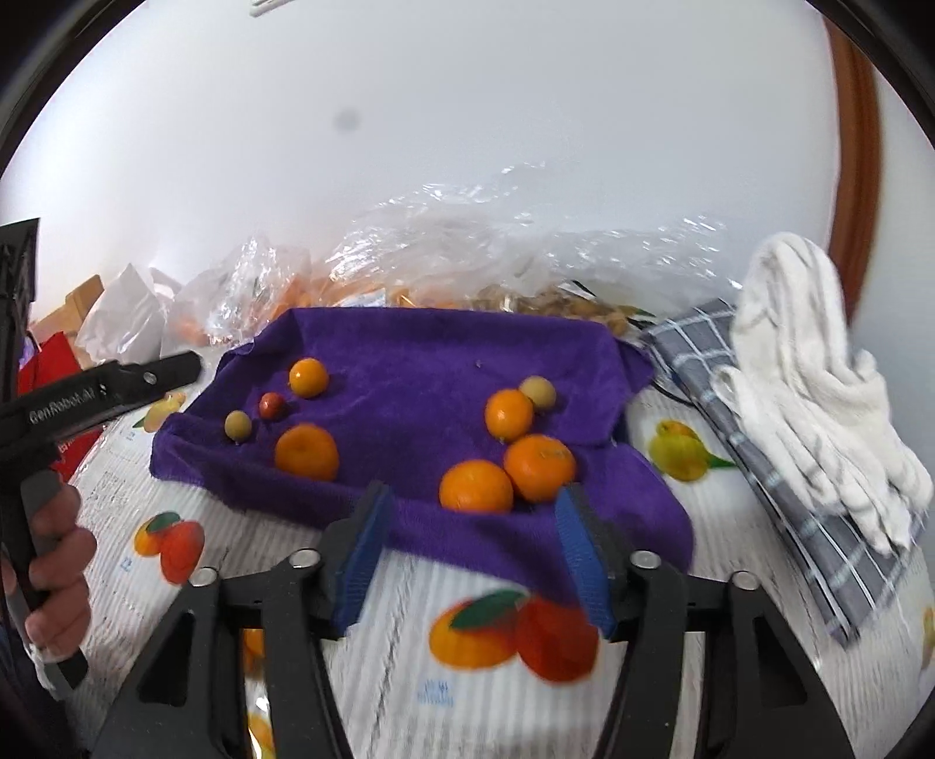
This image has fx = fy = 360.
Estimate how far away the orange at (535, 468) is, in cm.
20.2
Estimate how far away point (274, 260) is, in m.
0.366
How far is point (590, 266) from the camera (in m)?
0.286
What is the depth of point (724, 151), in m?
0.275
